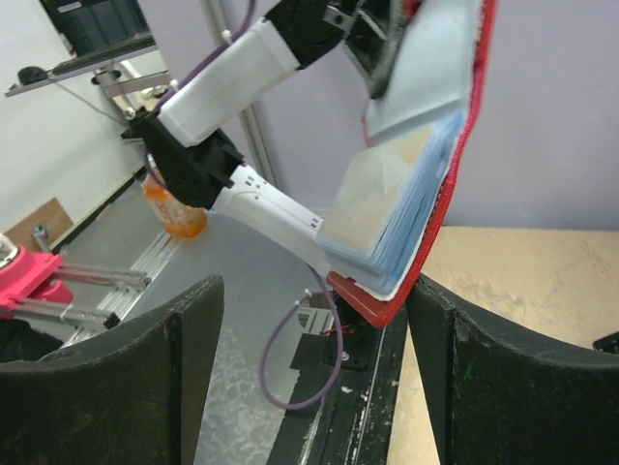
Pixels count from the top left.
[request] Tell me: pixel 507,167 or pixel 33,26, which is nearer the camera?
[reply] Pixel 507,167.
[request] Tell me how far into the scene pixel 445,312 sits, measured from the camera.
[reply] Pixel 445,312 sits about 4.0 in away.
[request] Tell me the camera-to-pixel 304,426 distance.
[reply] Depth: 20.3 in.
